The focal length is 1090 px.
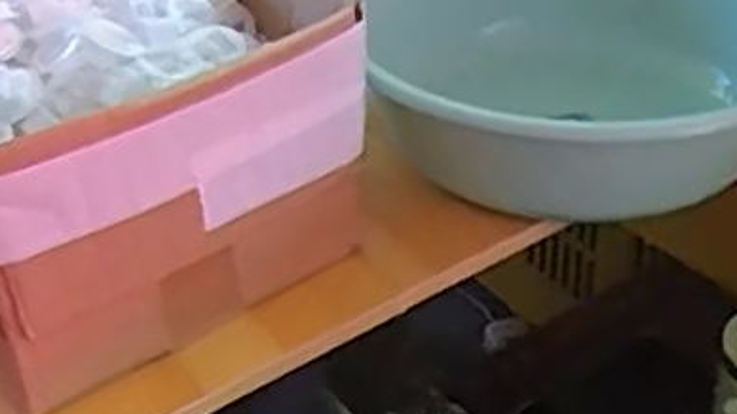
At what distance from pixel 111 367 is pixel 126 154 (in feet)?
0.406

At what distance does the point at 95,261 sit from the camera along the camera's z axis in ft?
1.630

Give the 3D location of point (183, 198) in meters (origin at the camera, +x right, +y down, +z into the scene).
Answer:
(-0.086, -0.004, 0.505)

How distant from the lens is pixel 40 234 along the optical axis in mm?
475

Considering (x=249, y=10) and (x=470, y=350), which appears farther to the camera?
(x=470, y=350)

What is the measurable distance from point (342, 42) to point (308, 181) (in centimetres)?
7.6

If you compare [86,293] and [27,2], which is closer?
[86,293]

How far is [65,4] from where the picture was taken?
1.889 ft

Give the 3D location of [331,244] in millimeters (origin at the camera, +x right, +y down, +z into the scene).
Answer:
(-20, 20, 600)

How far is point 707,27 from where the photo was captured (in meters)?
0.707

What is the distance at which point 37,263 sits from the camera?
48.3 cm

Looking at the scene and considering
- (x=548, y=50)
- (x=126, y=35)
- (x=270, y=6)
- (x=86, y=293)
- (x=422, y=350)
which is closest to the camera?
(x=86, y=293)

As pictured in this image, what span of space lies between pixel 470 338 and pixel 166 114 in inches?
33.50

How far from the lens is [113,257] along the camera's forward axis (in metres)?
0.501

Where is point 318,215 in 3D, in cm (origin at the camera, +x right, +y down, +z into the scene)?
(-2.7, 0.4, 57.9)

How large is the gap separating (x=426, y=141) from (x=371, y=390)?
62.8 cm

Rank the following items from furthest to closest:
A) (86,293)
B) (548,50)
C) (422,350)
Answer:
(422,350) > (548,50) > (86,293)

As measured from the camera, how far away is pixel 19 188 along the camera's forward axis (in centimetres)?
45.9

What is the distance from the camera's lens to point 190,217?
0.512 m

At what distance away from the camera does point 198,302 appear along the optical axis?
0.552 meters

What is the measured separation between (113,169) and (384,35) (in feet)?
1.060

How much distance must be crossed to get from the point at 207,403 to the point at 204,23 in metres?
0.205

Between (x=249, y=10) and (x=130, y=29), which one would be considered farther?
(x=249, y=10)
